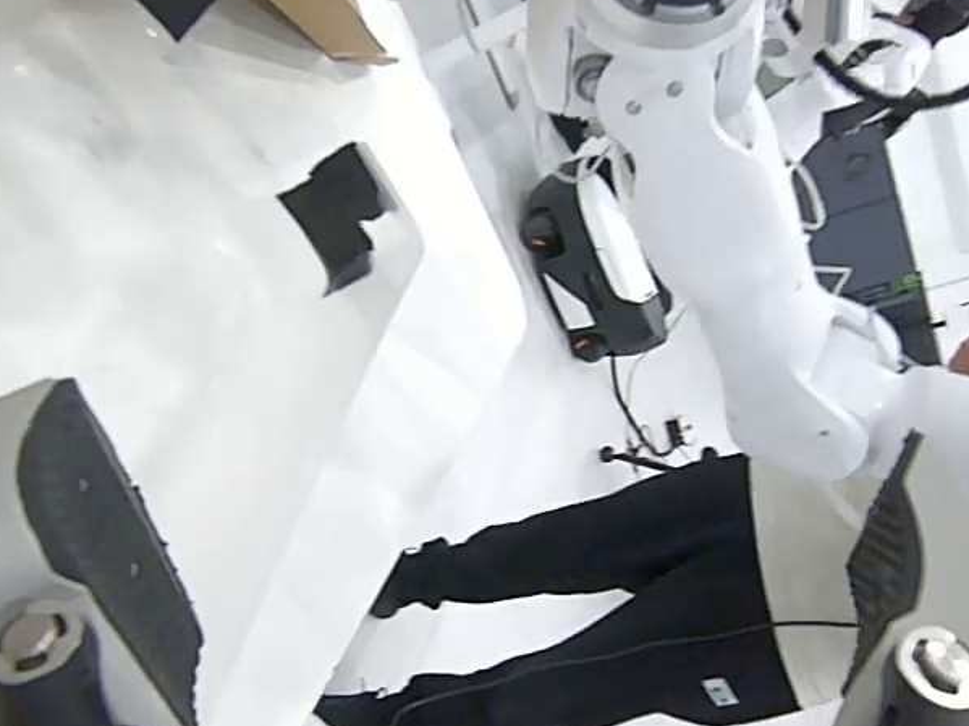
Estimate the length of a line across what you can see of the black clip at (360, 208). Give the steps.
Actual size ≈ 5.4 cm
Edge pixels: (304, 237), (394, 191)
Size in the image = sqrt((394 - 304)^2 + (237 - 191)^2) = 101 px
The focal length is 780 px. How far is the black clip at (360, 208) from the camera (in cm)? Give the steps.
Depth = focal length * actual size / size in the image = 780 * 5.4 / 101 = 41.7 cm
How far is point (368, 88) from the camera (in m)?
0.62
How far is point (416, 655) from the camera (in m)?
1.68
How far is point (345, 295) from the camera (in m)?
0.41
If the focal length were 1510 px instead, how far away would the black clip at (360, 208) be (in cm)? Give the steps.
Depth = focal length * actual size / size in the image = 1510 * 5.4 / 101 = 80.7 cm
